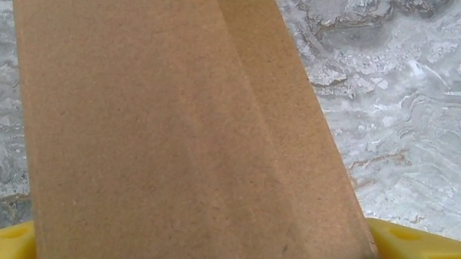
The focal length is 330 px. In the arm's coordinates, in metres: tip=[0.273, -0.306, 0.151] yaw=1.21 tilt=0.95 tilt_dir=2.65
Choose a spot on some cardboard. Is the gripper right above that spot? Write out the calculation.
Cardboard: pixel (165, 215)
Going straight down, the gripper lands at: (207, 237)
Offset right in the image ≈ -0.013 m
Offset up in the image ≈ 0.000 m
Image right, in the arm's axes = (cos(yaw), sin(yaw)) = (cos(1.21), sin(1.21)) = (0.353, 0.936)
Image up, in the arm's axes = (-sin(yaw), cos(yaw)) = (-0.936, 0.353)
Move = offset right * image right + offset up * image up = -0.013 * (0.353, 0.936) + 0.000 * (-0.936, 0.353) = (-0.005, -0.012) m
Target = tip + move = (0.273, -0.306) + (-0.005, -0.012) = (0.268, -0.318) m
Length of the move = sqrt((-0.005)^2 + (-0.012)^2) = 0.013 m
Lined up (within 0.02 m)? 0.013 < 0.02, so yes
